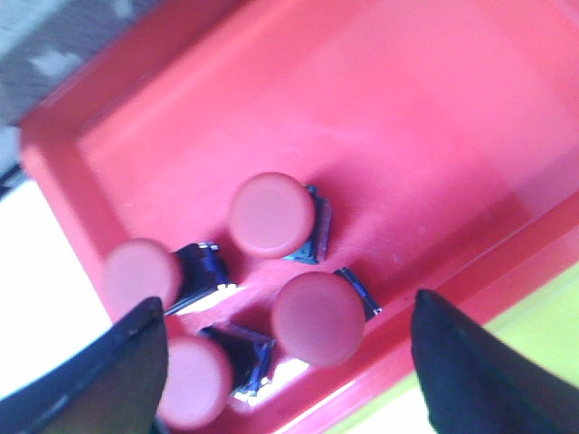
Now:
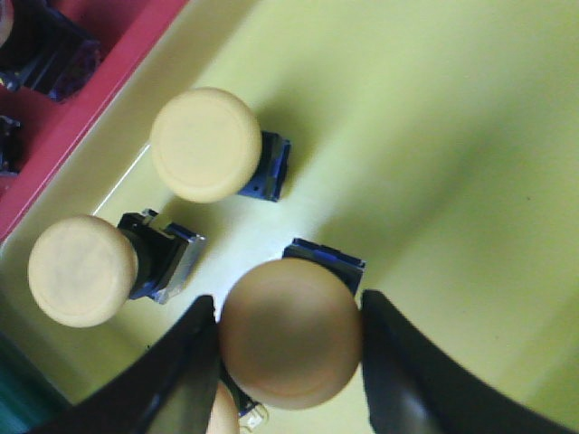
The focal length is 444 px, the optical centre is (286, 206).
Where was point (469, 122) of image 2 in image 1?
out of view
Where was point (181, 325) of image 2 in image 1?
on the gripper
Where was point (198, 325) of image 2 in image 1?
on the gripper
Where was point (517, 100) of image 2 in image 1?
out of view
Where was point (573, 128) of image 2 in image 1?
out of view
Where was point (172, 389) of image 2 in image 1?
on the gripper
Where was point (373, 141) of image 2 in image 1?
out of view
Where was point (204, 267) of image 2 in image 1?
out of view
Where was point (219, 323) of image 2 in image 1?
on the gripper
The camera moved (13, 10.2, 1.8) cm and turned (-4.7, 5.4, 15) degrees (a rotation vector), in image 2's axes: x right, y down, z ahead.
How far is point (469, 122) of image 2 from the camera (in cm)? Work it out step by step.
Same point in image 1: out of view, so can't triangulate
Depth ≈ 21.3 cm
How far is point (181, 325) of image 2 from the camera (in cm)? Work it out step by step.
Same point in image 1: it moves with the camera, so can't triangulate
Depth ≈ 9.5 cm
